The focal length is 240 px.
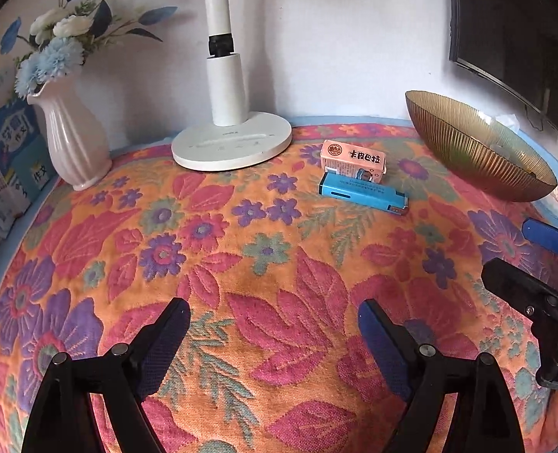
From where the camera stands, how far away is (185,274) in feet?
0.497

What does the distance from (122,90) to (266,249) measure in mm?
379

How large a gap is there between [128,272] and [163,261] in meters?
0.031

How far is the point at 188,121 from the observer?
36.0 centimetres

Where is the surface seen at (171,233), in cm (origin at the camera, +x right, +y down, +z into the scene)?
(-8.7, 0.5, 17.9)

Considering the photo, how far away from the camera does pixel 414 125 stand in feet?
0.847

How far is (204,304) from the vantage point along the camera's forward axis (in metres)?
0.136

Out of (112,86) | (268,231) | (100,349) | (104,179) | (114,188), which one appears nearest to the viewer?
(100,349)

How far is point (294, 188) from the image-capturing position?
0.711ft

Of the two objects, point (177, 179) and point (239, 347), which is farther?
point (177, 179)

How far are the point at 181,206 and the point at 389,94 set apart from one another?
1.377 ft

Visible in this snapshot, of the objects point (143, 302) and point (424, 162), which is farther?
point (424, 162)

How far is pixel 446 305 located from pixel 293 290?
108 millimetres

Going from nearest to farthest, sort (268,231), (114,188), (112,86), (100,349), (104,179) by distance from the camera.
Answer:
1. (100,349)
2. (268,231)
3. (114,188)
4. (104,179)
5. (112,86)

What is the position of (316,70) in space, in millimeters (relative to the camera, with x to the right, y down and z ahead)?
(65, -264, 334)

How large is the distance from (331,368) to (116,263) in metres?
0.173

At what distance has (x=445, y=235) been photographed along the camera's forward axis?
17.0 cm

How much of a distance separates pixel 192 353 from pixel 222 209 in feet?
0.395

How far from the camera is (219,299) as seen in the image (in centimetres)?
13.9

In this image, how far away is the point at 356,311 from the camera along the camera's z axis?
13.0 cm

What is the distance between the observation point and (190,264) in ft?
0.518

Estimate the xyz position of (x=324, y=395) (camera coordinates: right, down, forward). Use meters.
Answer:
(0.024, 0.084, 0.095)

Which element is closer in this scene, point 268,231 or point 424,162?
point 268,231
